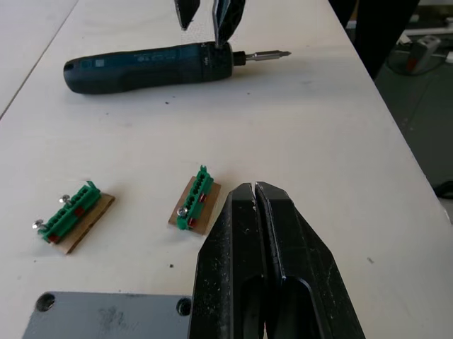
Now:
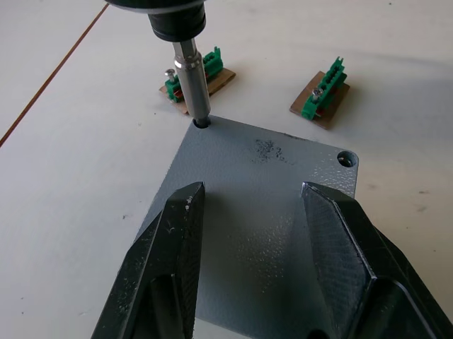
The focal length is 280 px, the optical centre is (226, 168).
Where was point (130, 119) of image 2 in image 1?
[7, 274]
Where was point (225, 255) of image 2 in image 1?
out of view
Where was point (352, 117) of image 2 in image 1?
hidden
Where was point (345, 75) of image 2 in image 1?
[212, 179]
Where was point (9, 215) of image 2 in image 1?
out of view
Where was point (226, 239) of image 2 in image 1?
out of view
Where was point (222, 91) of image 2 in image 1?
[103, 218]
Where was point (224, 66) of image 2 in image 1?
[103, 192]
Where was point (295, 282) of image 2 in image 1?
out of view
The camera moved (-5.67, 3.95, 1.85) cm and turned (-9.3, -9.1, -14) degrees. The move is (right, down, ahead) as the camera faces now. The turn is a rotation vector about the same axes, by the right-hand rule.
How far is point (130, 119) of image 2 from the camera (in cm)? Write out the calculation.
In image 1: (7, 274)
Lens distortion: too large to triangulate
Estimated depth ≈ 19.1 cm
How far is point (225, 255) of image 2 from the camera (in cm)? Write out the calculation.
In image 1: out of view, so can't triangulate
Estimated depth ≈ 8.7 cm
